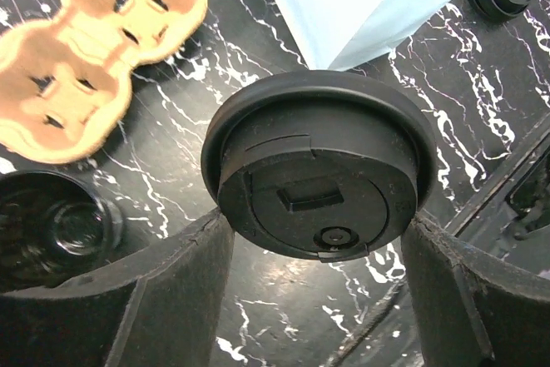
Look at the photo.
If the robot picked up the black lid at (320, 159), it would carry it to the dark cup by moving it to the left in the frame.
the on-screen vertical direction for getting the dark cup to the black lid is up
Pushing the black lid to the dark cup moves it, in depth from the camera, farther
